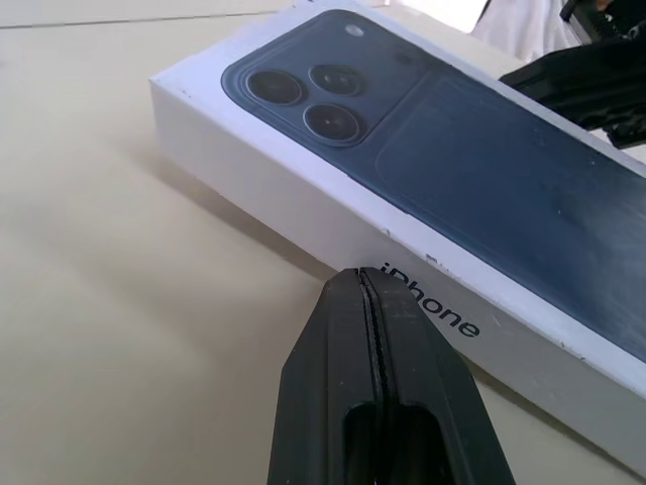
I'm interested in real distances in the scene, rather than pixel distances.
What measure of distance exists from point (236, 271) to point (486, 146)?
8.5 cm

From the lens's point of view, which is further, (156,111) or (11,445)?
(156,111)

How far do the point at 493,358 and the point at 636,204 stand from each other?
0.076 meters

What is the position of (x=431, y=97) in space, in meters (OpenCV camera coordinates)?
(0.036, -0.048, 0.129)

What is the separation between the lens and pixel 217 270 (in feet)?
0.385

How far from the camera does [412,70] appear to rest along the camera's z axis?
0.442 ft

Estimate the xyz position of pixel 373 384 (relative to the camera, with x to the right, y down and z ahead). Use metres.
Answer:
(0.008, 0.021, 0.060)

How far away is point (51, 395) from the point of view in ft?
0.269

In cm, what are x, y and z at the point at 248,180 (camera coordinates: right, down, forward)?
(-1.9, -1.6, 10.3)

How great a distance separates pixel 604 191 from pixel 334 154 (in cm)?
9.1

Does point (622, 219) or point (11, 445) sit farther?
point (622, 219)

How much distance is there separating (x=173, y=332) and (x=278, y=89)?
0.071m

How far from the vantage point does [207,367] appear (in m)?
0.095

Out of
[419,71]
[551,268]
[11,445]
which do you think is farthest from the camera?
[419,71]

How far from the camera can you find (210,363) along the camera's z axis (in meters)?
0.096

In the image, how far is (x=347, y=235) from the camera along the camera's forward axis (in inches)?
3.81

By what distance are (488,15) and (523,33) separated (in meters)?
0.093

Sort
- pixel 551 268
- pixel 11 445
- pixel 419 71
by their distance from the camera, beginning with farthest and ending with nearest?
pixel 419 71 → pixel 551 268 → pixel 11 445

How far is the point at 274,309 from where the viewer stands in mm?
113

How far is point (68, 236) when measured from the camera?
111 mm

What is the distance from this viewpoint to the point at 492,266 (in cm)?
9.2

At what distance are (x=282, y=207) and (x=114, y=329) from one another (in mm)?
51
